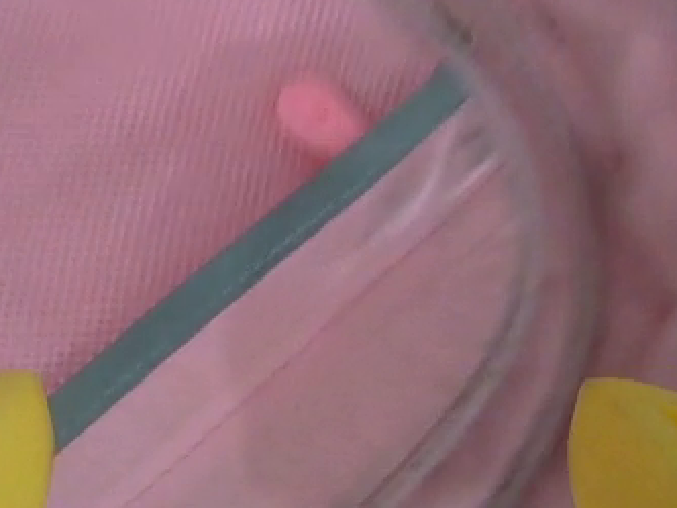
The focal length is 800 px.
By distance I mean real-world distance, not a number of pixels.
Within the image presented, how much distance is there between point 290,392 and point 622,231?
8.4 cm

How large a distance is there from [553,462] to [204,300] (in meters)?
0.081

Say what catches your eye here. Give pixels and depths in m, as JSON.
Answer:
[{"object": "student bag", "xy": [64, 133], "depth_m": 0.166}]

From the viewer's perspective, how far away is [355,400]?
165 millimetres

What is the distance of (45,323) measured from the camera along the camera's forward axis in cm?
16.4

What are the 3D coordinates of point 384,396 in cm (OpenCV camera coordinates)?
(0.9, 2.9, 16.6)

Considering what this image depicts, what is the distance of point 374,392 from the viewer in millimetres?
166

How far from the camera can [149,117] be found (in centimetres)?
16.8

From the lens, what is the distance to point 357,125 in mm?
171

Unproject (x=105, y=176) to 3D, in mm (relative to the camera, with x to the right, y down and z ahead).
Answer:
(-49, -16, 166)

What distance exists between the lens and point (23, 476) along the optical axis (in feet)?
0.294

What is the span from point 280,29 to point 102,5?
39 millimetres

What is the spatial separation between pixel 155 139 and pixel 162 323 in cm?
3.9

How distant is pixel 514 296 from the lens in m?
0.170

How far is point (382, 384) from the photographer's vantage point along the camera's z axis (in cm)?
16.6
